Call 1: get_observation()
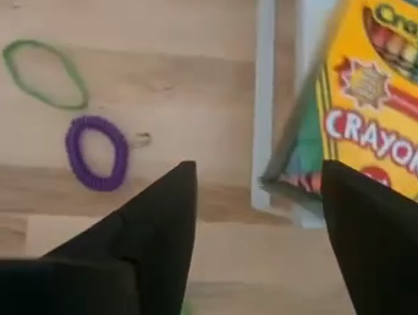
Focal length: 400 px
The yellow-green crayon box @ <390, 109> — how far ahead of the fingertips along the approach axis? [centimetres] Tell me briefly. Roughly 5.7 cm ahead of the tips.
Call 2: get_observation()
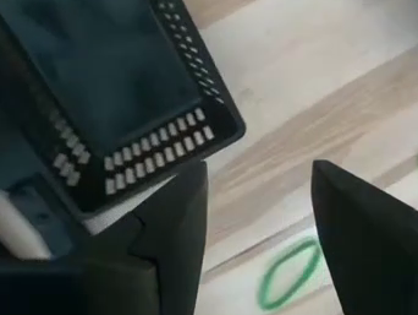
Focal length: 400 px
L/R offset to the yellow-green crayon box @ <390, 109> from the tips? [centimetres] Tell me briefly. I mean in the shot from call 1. Best guess: 5.7 cm to the right.
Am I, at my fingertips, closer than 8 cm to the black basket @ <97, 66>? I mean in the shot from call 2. No
